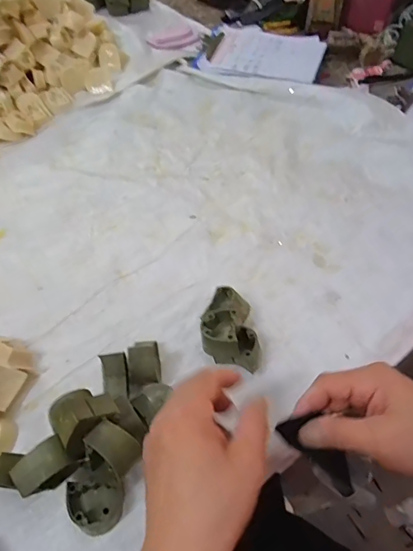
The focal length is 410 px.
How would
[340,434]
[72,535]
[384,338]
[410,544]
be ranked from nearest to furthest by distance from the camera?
[340,434] → [72,535] → [384,338] → [410,544]

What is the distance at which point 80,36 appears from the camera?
0.74m

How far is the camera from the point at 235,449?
25.4 centimetres

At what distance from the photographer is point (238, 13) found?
879mm

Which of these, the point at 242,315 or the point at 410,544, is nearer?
the point at 242,315

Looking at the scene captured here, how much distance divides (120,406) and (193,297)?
0.17 m

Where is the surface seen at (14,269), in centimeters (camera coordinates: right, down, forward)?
(-23.8, -0.7, 50.8)

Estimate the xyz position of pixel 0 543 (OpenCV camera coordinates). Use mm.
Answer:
(-177, 231, 351)

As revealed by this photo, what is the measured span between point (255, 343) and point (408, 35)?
665 millimetres

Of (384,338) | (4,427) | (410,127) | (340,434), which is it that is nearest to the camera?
(340,434)

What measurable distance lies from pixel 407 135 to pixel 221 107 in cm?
29.9

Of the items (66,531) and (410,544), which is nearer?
(66,531)

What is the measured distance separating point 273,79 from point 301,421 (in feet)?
2.00

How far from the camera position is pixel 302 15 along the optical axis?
0.83m

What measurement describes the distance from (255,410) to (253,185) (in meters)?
0.37

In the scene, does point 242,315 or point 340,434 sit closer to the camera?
point 340,434

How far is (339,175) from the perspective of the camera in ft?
1.94

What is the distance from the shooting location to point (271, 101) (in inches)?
27.06

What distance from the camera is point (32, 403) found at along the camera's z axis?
1.384 feet

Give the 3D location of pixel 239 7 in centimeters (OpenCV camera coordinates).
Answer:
(7.0, -58.0, 89.0)

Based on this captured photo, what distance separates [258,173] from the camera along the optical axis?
1.947ft

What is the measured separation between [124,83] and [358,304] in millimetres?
573

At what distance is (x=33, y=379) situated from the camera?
1.429 ft
